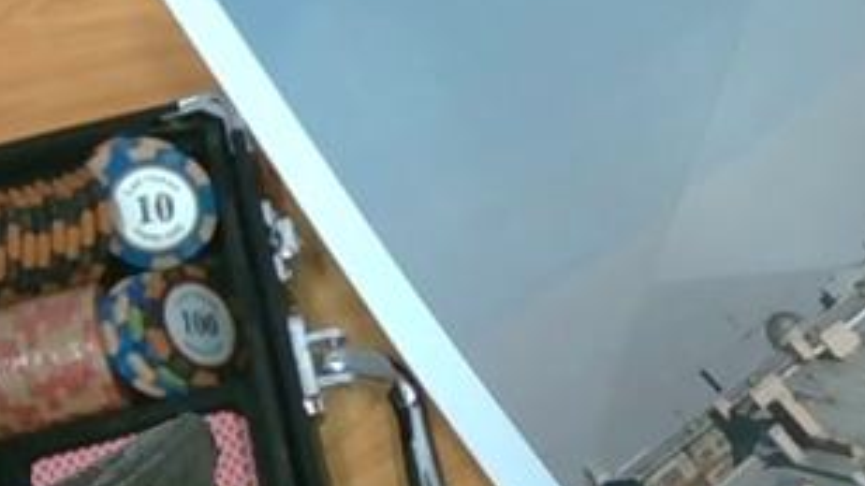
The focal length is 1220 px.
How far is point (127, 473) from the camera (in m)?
0.123
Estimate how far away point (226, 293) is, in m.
0.388
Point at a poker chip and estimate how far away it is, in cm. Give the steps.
Position in the image: (155, 184)
Edges: (140, 137), (174, 264)
Apparent span = √((174 − 140)² + (264 − 137)²) = 131 px
Actual span ≈ 4.3 cm
Depth = focal length × actual span / apparent span = 1220 × 4.3 / 131 = 40.0 cm
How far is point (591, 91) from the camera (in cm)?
43.9
